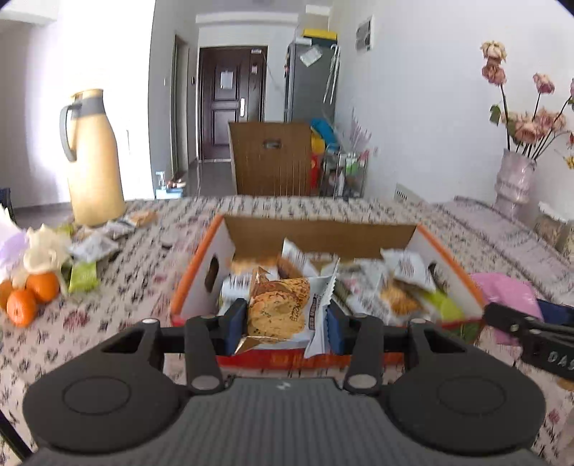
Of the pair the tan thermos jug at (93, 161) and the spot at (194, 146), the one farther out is the spot at (194, 146).
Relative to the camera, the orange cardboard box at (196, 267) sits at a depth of 0.281 m.
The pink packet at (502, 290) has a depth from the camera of 0.158 m.
